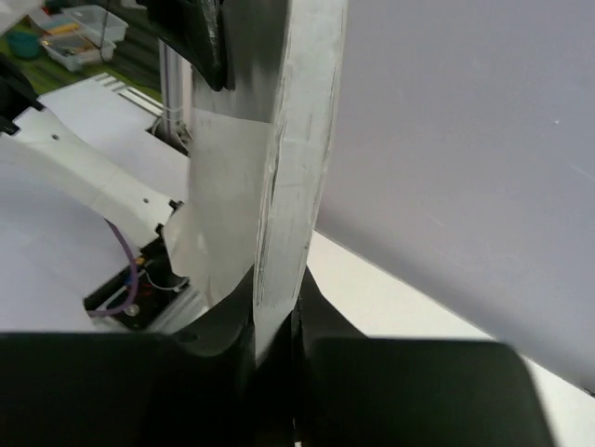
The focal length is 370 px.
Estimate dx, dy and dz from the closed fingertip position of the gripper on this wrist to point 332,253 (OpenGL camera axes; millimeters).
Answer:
(74, -32, -566)

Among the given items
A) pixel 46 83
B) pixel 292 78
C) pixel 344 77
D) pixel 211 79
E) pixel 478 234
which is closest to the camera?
pixel 292 78

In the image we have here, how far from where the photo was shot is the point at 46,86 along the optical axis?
205.2 cm

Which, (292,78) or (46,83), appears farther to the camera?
(46,83)

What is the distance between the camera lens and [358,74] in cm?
56.2

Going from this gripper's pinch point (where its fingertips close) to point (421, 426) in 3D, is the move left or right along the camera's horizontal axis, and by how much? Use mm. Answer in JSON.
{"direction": "right", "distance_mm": 16}

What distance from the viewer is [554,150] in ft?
1.600

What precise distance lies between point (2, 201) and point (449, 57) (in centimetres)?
75.1

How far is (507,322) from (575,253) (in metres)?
0.195

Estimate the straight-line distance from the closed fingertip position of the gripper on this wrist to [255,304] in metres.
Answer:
0.057

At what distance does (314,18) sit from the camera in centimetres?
6.8

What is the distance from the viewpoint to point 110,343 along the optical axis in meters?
0.033

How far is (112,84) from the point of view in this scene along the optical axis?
0.914m

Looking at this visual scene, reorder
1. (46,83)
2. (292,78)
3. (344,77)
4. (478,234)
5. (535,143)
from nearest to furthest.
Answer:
(292,78)
(535,143)
(344,77)
(478,234)
(46,83)

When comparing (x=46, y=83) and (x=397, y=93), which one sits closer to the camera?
(x=397, y=93)

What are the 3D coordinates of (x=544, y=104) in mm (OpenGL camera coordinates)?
(318, 160, -464)

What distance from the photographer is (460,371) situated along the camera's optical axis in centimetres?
3.2

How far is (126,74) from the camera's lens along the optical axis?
228.1 cm

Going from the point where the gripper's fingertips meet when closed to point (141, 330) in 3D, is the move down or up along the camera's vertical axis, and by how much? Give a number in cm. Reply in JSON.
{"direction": "down", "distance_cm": 13.2}

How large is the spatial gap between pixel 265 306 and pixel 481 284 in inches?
26.62

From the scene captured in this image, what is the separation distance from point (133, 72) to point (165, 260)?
226.5cm

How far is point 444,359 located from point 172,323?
1.886 ft

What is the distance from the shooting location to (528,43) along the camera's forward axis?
0.437m

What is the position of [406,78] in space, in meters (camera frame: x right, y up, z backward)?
(0.159, 0.220, -0.530)

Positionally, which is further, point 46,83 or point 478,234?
point 46,83

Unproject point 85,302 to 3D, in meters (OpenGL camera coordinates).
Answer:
(-0.318, -0.110, -0.542)

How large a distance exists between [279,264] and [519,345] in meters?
0.783
